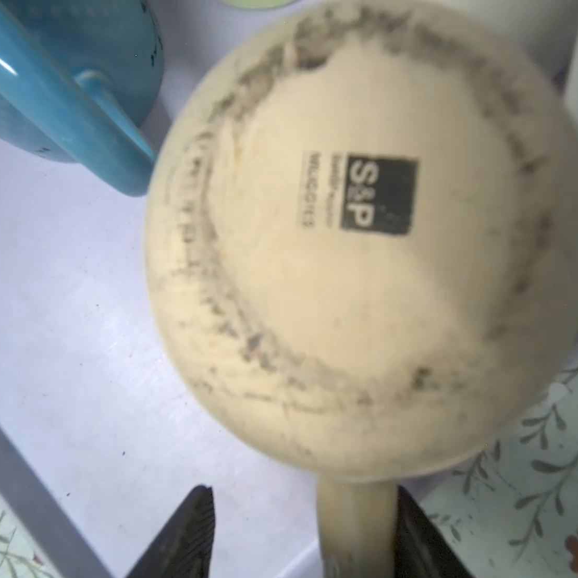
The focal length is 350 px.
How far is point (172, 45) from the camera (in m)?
0.15
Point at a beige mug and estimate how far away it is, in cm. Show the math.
Pixel: (370, 259)
Endpoints: (165, 142), (529, 406)
Apparent span = sqrt((529 - 165)**2 + (406 - 142)**2) = 450 px
Real span ~ 7.5 cm
Depth = focal length * real span / apparent span = 350 * 7.5 / 450 = 5.8 cm
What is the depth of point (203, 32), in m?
0.15
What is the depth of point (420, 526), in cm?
7.6
